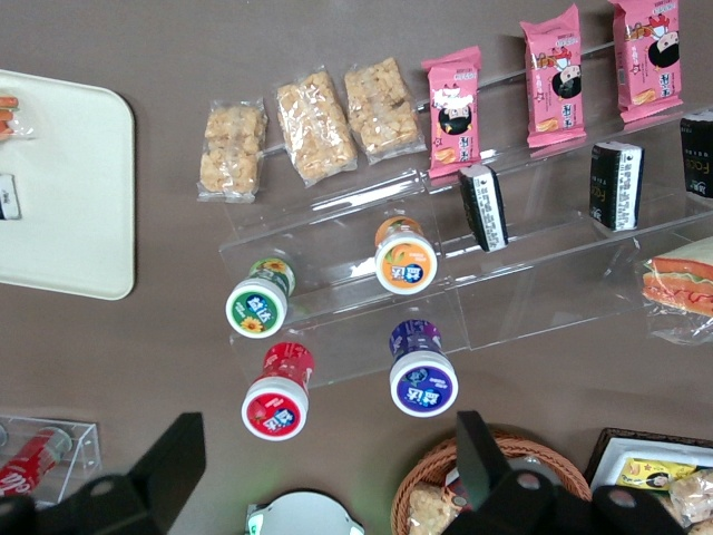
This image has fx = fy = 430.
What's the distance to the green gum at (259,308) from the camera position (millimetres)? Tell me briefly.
Close to 393 mm.

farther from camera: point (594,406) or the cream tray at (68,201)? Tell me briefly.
Point (594,406), by depth.

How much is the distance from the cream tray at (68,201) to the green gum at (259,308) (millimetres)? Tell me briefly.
Just about 331 mm.

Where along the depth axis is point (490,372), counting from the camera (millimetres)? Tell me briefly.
Around 604 mm.

